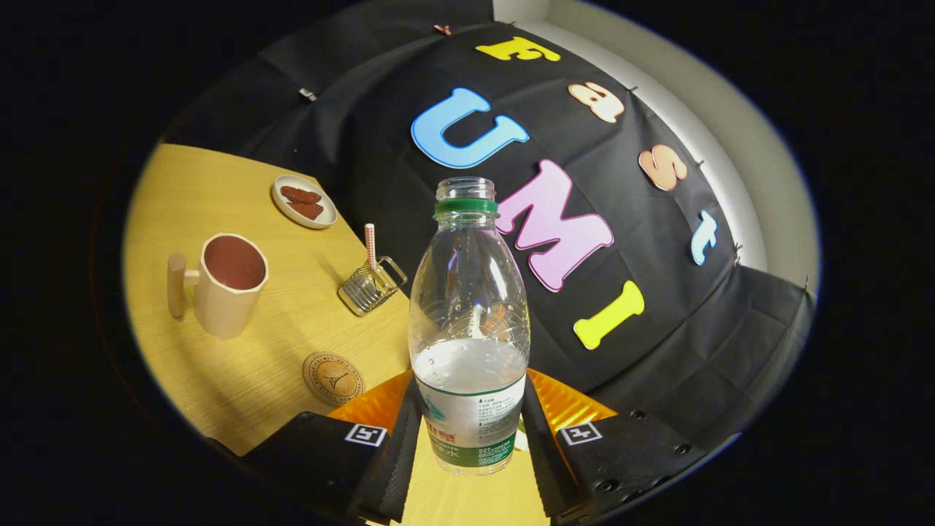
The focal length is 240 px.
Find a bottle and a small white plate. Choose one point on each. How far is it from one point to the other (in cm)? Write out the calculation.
Bottle: at (469, 313), depth ≈ 9.8 cm
Small white plate: at (323, 221), depth ≈ 52.8 cm
Offset in the image plane ≈ 43.2 cm
Depth offset = 52.8 - 9.8 = 43.0 cm
Distance = sqrt(offset in the image plane^2 + depth offset^2) = sqrt(43.2^2 + 43.0^2) = 61.0 cm
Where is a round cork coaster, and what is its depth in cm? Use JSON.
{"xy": [332, 377], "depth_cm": 24.8}
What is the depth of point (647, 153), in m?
0.607
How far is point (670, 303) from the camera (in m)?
0.685
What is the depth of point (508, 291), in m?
0.104
